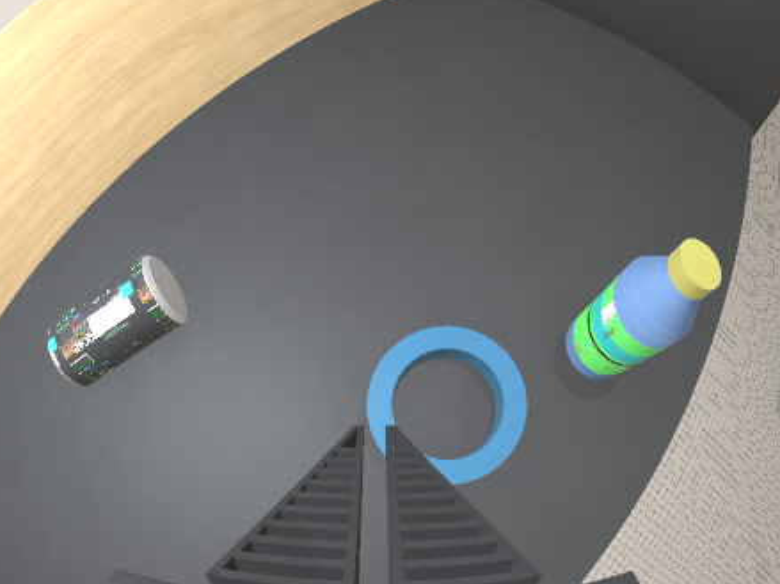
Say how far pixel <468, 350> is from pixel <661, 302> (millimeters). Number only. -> 133
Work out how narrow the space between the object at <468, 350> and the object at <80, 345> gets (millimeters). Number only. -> 161
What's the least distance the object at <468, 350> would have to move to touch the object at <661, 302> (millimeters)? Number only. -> 52
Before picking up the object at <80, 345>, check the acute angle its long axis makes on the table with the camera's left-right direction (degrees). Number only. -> 31
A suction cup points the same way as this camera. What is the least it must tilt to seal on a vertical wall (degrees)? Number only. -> 65
